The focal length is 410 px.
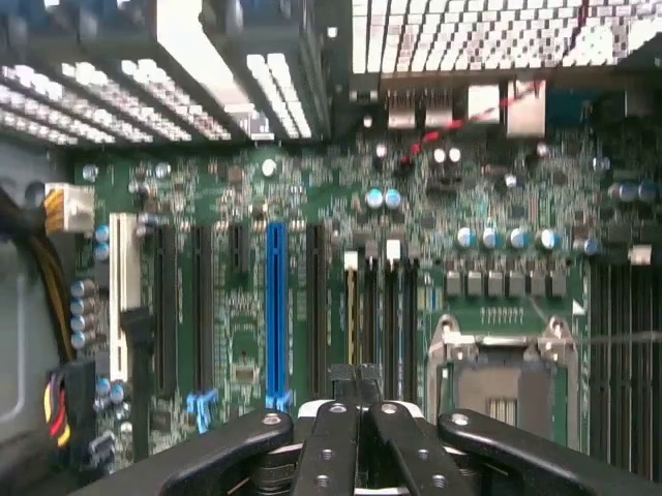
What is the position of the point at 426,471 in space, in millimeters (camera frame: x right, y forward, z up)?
(19, 78, -42)

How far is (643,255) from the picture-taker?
18.8cm

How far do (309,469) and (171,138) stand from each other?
0.183 m

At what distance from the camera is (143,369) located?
0.215m

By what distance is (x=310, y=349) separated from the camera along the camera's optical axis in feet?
0.704

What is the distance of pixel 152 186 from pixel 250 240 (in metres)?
0.063

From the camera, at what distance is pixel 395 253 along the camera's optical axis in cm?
19.5

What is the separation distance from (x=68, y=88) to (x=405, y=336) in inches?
7.14

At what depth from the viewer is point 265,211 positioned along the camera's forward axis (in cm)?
21.9

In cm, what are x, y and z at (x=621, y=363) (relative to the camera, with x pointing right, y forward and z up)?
(14.7, 20.4, -5.6)

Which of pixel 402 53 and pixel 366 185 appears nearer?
pixel 402 53

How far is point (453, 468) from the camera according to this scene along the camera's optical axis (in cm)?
7.9

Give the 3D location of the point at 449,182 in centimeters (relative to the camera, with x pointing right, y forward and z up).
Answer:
(6.0, 20.4, 3.5)

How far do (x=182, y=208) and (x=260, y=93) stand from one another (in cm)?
9.7

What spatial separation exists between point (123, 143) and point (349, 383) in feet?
0.565

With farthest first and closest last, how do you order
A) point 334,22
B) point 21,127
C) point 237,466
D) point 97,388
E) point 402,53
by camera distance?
point 97,388 > point 21,127 > point 402,53 > point 334,22 > point 237,466

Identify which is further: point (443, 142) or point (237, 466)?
point (443, 142)

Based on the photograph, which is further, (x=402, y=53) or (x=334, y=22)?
(x=402, y=53)

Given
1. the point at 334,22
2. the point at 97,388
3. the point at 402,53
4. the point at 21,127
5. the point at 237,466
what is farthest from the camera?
the point at 97,388

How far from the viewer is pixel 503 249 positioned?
8.29 inches

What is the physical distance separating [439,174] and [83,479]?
0.255 m

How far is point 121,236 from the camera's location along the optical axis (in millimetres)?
210

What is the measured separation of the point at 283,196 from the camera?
219 mm
